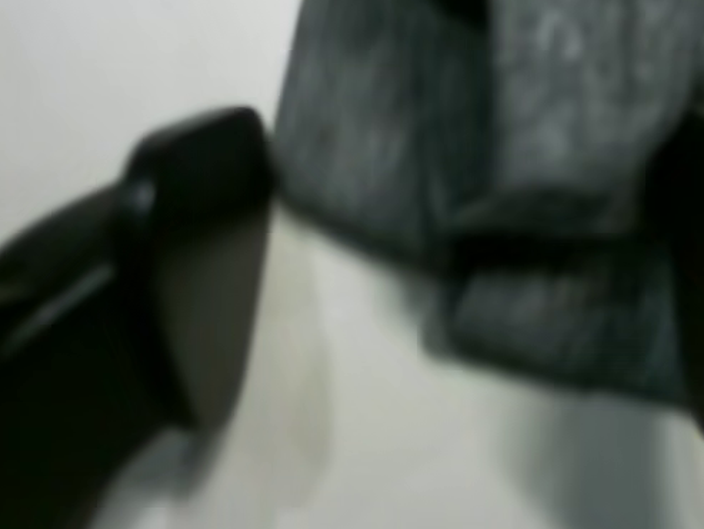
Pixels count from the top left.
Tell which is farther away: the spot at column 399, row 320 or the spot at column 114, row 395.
the spot at column 399, row 320
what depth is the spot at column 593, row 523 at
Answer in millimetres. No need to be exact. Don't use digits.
one hundred thirty millimetres
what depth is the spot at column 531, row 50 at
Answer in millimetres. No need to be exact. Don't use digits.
ninety-five millimetres
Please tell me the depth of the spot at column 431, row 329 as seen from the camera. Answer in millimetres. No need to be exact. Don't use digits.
one hundred thirty millimetres
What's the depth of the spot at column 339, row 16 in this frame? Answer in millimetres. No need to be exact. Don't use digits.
one hundred ten millimetres
